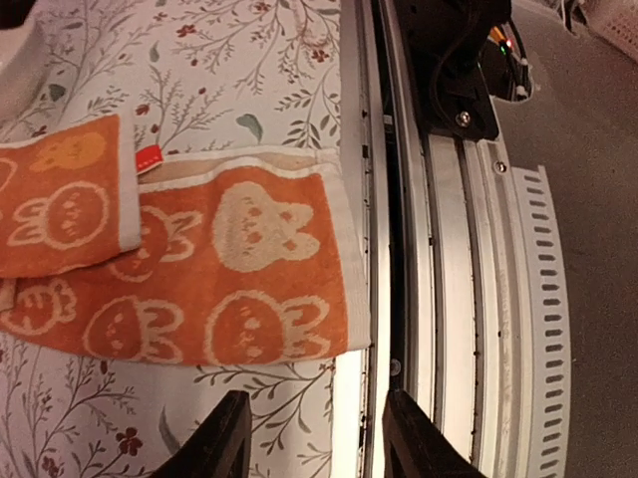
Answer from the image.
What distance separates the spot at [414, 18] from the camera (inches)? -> Approx. 10.4 in.
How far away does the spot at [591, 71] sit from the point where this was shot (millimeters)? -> Approx. 302 mm.
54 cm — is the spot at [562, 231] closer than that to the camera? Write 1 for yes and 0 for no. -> 1
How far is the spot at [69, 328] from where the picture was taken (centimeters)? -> Approx. 16.5 cm.
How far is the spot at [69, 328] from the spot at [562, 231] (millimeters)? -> Approx. 354 mm.
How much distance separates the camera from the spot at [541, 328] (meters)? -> Approx. 0.194 m.
